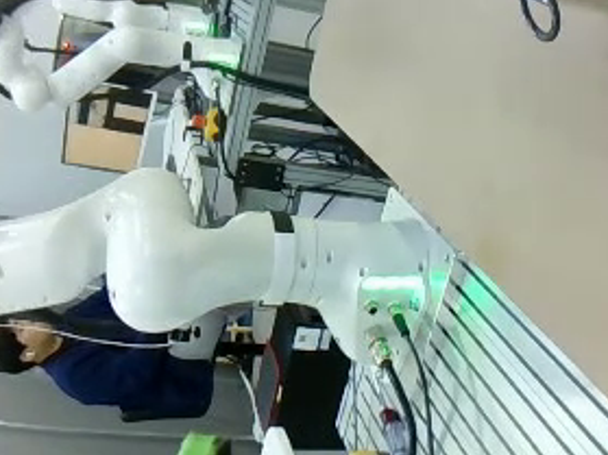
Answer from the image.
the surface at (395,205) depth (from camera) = 1.105 m.
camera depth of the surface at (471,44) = 0.638 m.
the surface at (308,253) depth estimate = 0.981 m.
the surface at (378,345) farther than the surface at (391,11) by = 0.205 m.
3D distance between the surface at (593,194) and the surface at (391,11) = 0.424 m.
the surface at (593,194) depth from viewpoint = 0.463 m.
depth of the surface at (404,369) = 1.009 m.
